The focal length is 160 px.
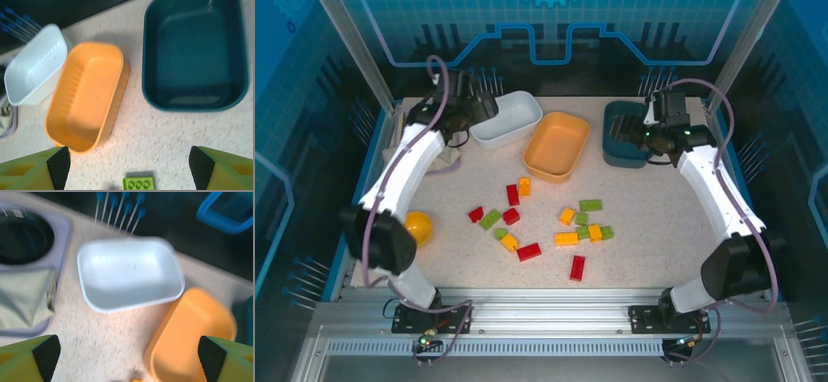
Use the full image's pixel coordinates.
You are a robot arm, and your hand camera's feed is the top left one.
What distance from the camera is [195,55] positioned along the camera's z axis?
31.9 centimetres

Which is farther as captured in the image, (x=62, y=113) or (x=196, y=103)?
(x=62, y=113)

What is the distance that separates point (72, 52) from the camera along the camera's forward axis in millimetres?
381

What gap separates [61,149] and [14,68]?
0.542 m

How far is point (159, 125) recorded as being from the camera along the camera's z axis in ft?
1.059

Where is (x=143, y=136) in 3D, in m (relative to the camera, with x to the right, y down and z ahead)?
(0.036, 0.086, 0.330)

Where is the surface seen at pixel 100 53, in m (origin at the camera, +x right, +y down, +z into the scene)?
(-0.067, -0.108, 0.386)

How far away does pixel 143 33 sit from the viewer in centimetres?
30.4

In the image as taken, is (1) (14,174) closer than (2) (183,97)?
Yes

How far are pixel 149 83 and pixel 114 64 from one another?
127 millimetres

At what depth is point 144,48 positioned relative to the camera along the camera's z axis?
0.973 ft

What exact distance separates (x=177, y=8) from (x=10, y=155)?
638 millimetres

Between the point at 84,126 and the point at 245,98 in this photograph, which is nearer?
the point at 245,98

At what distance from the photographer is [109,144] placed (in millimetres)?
360

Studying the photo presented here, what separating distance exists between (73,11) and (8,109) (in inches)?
14.77

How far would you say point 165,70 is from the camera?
0.339 meters

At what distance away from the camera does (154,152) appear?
316 millimetres
